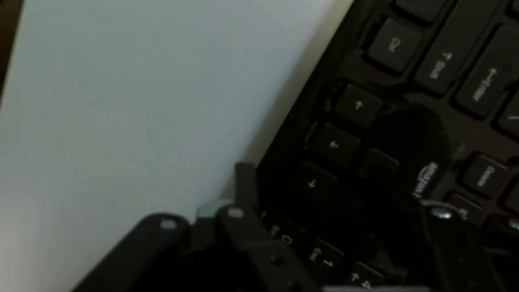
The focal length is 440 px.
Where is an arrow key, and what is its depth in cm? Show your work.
Location: (313, 181)
Endpoints: (295, 174), (330, 193)
Apparent size = sqrt((330 - 295)^2 + (193 - 174)^2) = 40 px
Physical size: about 1.7 cm
Depth = focal length * physical size / apparent size = 440 * 1.7 / 40 = 18.7 cm
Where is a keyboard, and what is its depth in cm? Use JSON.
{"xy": [472, 32], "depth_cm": 18.1}
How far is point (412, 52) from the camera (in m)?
0.18
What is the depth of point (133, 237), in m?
0.11
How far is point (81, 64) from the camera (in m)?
0.21
